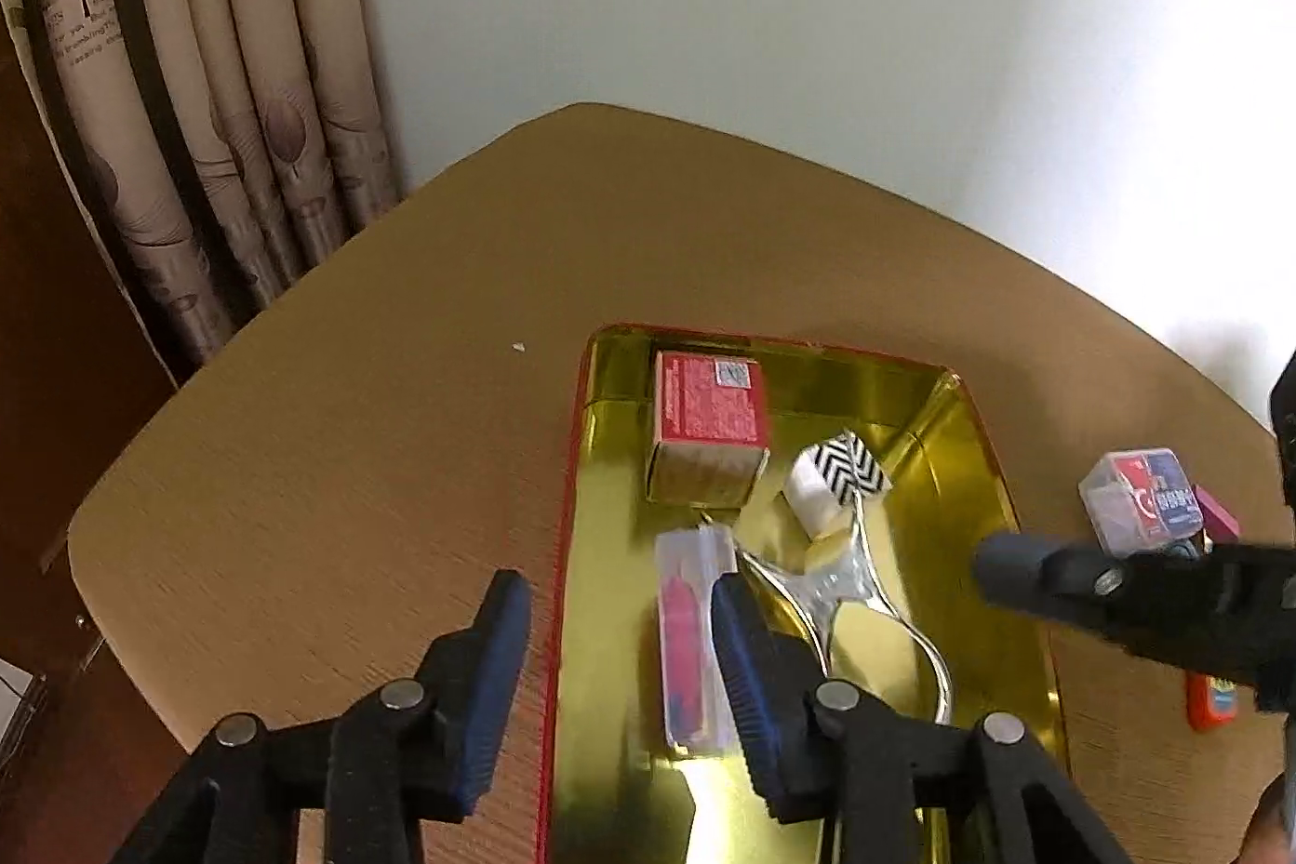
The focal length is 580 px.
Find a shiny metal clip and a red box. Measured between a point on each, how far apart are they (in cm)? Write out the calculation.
Shiny metal clip: pixel (833, 587), depth ~ 22.0 cm
Red box: pixel (708, 409), depth ~ 21.4 cm
Offset across the image ~ 9.0 cm
Depth offset = 22.0 - 21.4 = 0.6 cm
Total distance = sqrt(offset across the image**2 + depth offset**2) = sqrt(9.0**2 + 0.6**2) = 9.0 cm
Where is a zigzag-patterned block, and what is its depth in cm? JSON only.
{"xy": [843, 488], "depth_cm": 21.6}
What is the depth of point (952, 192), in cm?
42.8
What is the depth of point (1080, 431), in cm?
29.4
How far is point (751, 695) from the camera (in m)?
0.084
